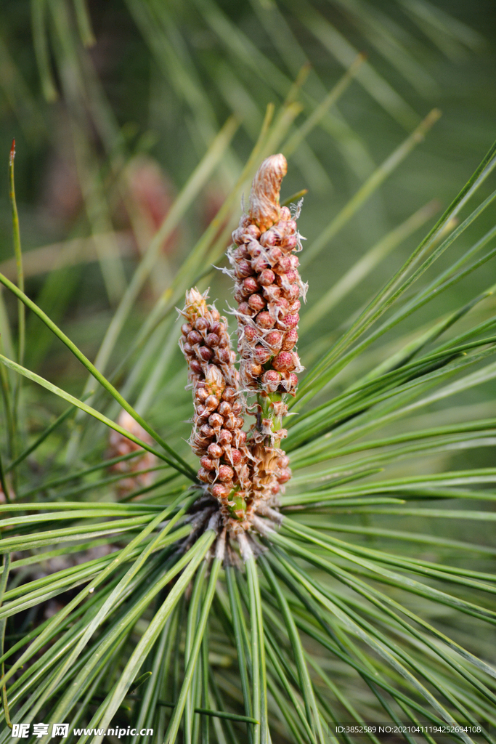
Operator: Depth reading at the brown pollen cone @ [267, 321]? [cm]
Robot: 12.5
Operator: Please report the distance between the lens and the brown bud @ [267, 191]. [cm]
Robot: 12.0
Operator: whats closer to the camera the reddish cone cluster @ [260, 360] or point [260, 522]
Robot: reddish cone cluster @ [260, 360]
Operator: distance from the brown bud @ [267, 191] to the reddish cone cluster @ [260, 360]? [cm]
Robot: 3.5
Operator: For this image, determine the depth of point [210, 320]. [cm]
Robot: 13.0
